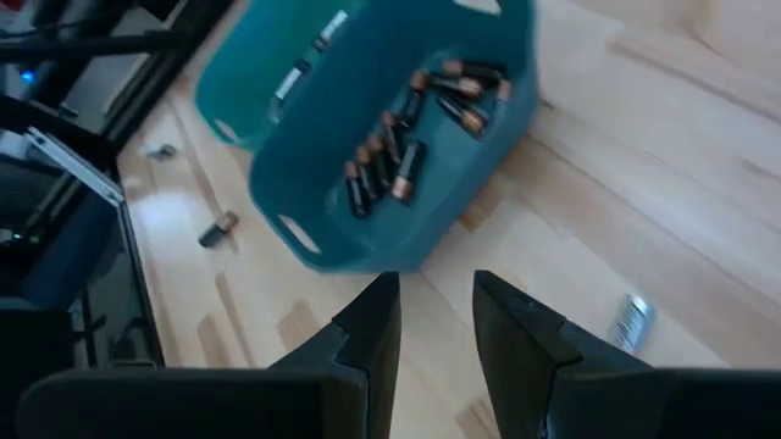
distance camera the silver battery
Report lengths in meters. 0.20 metres
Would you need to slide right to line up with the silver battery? yes
